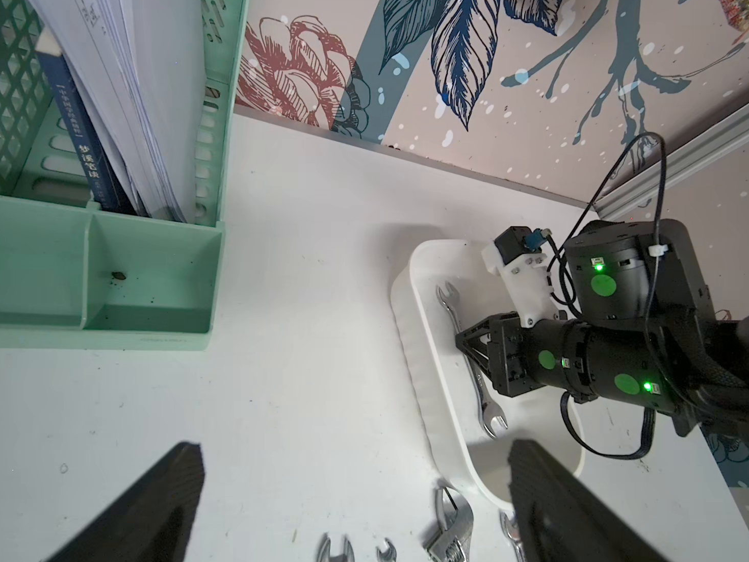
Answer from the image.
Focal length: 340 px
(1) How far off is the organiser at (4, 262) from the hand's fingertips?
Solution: About 30.1cm.
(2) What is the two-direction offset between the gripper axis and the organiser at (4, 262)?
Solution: Left 25.5cm; down 2.6cm.
